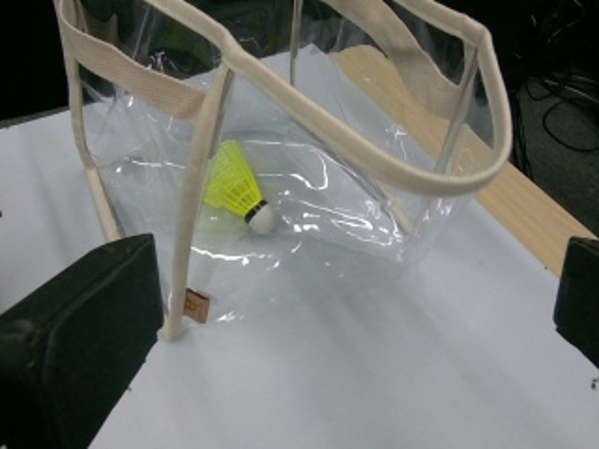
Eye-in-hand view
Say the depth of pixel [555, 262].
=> 37.5 cm.
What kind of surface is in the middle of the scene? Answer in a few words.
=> A flat white surface
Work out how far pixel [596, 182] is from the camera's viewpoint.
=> I'd say 126.6 cm.
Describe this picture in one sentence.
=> A clear plastic bag with beige trim and a yellow shuttlecock inside sits on a white surface, with dark gripper fingers at the left and right edges.
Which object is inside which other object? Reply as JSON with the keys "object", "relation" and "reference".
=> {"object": "yellow shuttlecock", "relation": "in", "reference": "clear bag"}
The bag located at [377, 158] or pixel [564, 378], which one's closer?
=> The closer one is the bag located at [377, 158].
